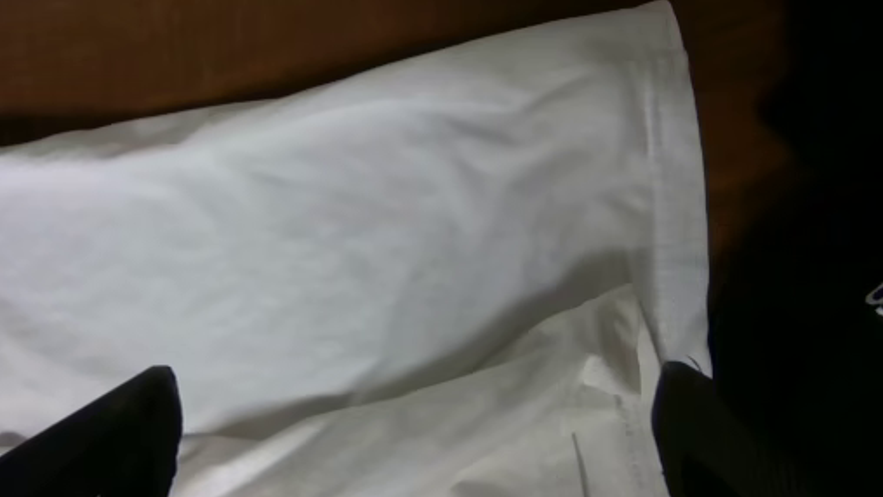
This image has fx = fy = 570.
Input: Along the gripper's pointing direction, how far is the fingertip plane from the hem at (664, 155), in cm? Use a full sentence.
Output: Only counting the approach direction, the hem at (664, 155) is forward of the fingertip plane by 14.0 cm.
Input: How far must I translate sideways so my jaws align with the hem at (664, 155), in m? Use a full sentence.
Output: The horizontal offset in the image from the tool tip to the hem at (664, 155) is 0.099 m to the right.
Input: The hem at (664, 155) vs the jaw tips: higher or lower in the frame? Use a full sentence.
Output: The hem at (664, 155) is higher in the frame.
